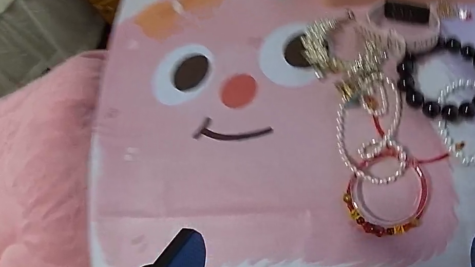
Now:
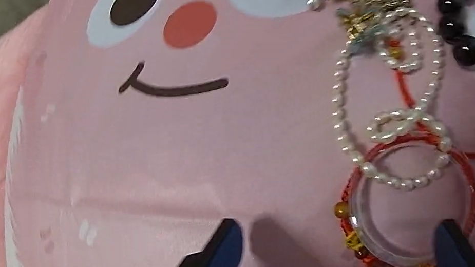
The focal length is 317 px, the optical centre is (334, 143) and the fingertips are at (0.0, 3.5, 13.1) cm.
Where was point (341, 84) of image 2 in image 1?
[341, 127]
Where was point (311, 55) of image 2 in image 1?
[322, 110]
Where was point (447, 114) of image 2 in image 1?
[405, 137]
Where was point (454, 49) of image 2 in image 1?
[407, 97]
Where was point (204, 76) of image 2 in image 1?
[255, 126]
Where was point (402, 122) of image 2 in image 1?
[377, 147]
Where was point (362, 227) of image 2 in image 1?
[359, 206]
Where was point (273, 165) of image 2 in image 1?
[306, 176]
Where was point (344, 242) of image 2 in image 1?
[350, 215]
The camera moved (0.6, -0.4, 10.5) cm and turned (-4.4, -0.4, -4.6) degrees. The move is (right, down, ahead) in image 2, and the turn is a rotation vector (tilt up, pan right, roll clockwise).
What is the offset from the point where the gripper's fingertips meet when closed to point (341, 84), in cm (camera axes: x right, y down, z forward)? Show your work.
Same point in image 1: (341, 127)
Lens distortion: too large to triangulate
Depth ~ 14.7 cm
Right of the camera = (x - centre x) * depth / focal length = (341 - 334) * 14.7 / 317 = 0.3 cm
Down from the camera = (y - centre y) * depth / focal length = (84 - 143) * 14.7 / 317 = -2.7 cm
Offset = (right, down, depth) - fingertips = (0.3, -2.7, 14.7) - (0.0, 3.5, 13.1) = (0.3, -6.2, 1.6) cm
Would the fingertips close on that exact spot? no
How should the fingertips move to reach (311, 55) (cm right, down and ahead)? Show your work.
Same point in image 1: (322, 110)
Lens distortion: too large to triangulate
Depth ~ 15.2 cm
Right of the camera = (x - centre x) * depth / focal length = (311 - 334) * 15.2 / 317 = -1.1 cm
Down from the camera = (y - centre y) * depth / focal length = (55 - 143) * 15.2 / 317 = -4.2 cm
Offset = (right, down, depth) - fingertips = (-1.1, -4.2, 15.2) - (0.0, 3.5, 13.1) = (-1.1, -7.7, 2.1) cm
Would the fingertips close on that exact spot? no
